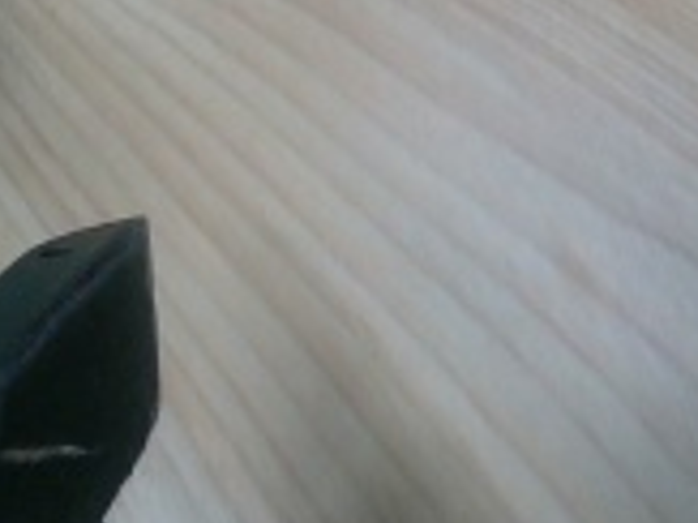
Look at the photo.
Can you measure the surface at <164, 280> to the surface at <631, 327>? Use centimeters. -> 7.3 centimeters
What is the depth value of the surface at <173, 405>? Use centimeters. -> 14.0 centimeters
Work out how far the surface at <164, 280> is from the camera's viewpoint. Use centimeters. -> 15.2 centimeters
Distance of the surface at <473, 297> from the lens? Use centimeters. -> 13.8 centimeters
